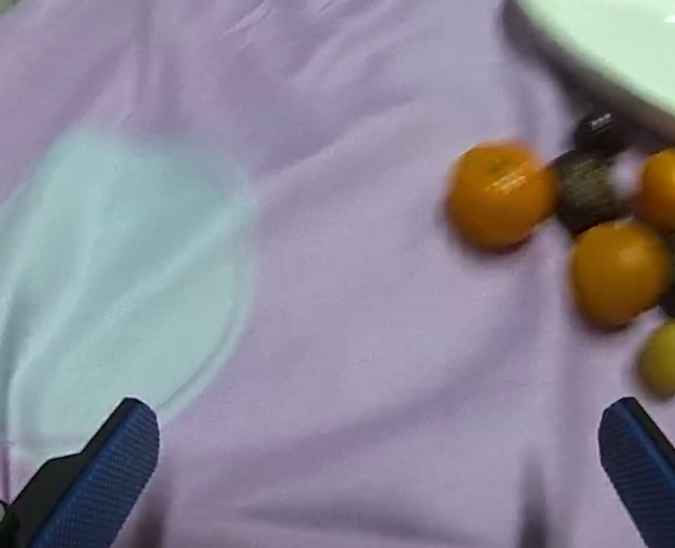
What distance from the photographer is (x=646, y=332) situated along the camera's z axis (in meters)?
0.184

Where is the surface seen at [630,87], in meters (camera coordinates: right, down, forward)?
(0.142, -0.090, 0.227)

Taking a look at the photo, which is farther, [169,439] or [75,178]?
[75,178]

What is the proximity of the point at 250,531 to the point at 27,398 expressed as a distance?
8.6 centimetres

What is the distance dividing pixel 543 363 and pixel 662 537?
10.5 cm

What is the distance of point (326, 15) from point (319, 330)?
0.216 meters

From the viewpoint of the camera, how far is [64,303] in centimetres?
18.3

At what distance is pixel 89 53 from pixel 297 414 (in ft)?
0.876

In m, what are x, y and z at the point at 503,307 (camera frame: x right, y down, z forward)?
(0.060, 0.012, 0.192)

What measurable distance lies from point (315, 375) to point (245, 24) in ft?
0.769

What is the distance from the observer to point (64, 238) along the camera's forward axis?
0.199 metres

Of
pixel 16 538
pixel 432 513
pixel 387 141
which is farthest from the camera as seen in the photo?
pixel 387 141

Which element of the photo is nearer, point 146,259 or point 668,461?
point 668,461

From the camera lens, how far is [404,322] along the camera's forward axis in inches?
7.47

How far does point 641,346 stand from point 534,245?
60mm

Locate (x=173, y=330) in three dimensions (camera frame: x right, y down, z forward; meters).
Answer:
(-0.057, 0.020, 0.183)

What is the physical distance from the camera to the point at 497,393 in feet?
0.558

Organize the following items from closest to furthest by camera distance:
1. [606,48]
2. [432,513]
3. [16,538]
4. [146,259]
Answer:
1. [16,538]
2. [432,513]
3. [146,259]
4. [606,48]

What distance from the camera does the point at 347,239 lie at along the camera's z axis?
0.685 ft

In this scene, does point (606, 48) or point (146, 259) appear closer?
point (146, 259)

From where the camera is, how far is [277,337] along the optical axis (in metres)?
0.186

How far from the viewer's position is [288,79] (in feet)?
0.889

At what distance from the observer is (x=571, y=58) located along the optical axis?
25.5 cm
